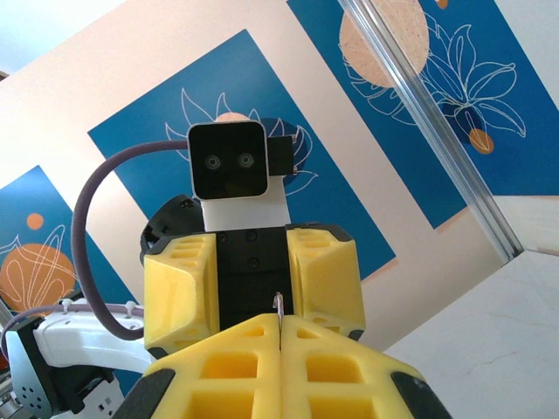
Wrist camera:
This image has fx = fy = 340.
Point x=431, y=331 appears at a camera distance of 68.8 centimeters.
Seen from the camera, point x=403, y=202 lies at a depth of 78.9 centimeters.
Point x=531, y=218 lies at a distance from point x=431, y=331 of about 30.8 centimeters.
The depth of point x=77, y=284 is 74.2 centimeters.
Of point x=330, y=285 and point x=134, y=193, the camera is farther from point x=134, y=193.
